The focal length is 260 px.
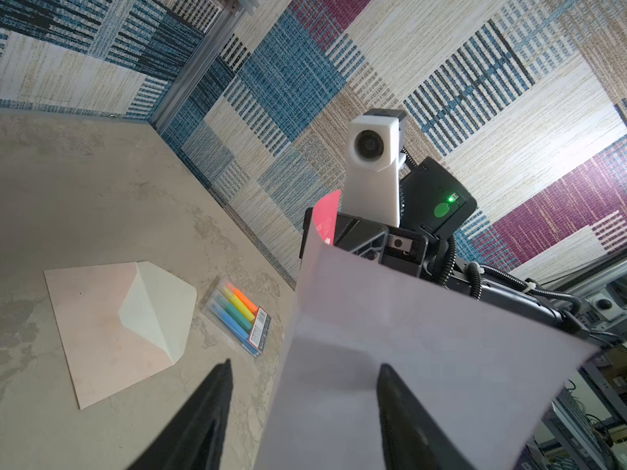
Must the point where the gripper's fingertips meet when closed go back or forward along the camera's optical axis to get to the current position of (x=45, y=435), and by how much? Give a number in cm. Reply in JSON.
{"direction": "forward", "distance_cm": 14.5}

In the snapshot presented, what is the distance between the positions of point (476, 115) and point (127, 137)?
0.788m

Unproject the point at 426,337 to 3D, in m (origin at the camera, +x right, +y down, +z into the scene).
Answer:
(0.040, 0.034, 0.098)

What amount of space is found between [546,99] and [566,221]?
274mm

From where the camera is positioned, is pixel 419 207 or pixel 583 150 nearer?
pixel 419 207

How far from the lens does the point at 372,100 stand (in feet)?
2.066

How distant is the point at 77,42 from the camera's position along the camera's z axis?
1.376ft

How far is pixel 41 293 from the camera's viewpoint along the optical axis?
296 millimetres

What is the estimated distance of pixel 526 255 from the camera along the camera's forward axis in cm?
69.2

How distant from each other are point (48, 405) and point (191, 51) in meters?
0.699

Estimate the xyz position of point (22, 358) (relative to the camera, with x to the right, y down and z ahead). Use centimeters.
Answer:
(-29.2, 11.6, 25.5)

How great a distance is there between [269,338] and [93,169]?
1.457ft

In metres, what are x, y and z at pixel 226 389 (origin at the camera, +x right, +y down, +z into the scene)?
(-0.031, 0.051, 0.094)

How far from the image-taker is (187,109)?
0.708m

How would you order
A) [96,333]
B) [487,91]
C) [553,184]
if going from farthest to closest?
[553,184] > [487,91] > [96,333]

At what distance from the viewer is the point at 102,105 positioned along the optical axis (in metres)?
0.551

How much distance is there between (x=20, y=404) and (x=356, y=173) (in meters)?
0.364

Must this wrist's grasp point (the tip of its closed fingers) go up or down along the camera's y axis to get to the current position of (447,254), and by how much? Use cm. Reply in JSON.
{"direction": "up", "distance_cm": 2.9}

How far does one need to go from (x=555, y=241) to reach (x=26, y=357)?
0.981 metres

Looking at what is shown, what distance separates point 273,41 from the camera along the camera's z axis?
626 millimetres

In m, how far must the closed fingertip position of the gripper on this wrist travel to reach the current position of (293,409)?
0.019

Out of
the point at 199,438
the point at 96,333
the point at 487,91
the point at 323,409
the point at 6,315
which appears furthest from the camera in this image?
the point at 487,91

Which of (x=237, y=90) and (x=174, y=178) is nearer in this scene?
(x=174, y=178)

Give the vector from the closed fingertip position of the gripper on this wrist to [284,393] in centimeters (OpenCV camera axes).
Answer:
(-0.7, 1.0, 0.9)

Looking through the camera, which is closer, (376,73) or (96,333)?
(96,333)

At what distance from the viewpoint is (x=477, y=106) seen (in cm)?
60.0

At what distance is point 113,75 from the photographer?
51.8 centimetres
